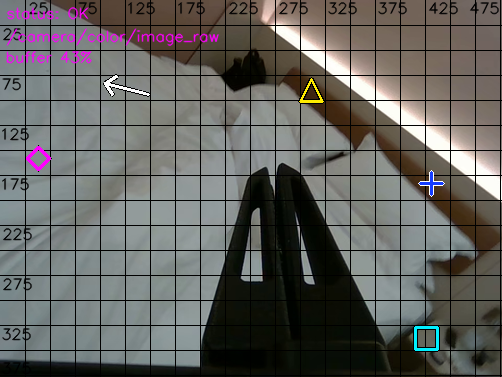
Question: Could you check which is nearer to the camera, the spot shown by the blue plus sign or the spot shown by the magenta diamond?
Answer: spot shown by the magenta diamond

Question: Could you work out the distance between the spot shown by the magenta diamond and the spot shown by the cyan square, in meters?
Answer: 1.48

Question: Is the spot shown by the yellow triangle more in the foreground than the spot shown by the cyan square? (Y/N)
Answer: N

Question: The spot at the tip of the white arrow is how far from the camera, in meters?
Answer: 1.18

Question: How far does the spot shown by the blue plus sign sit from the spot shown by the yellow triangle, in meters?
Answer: 0.98

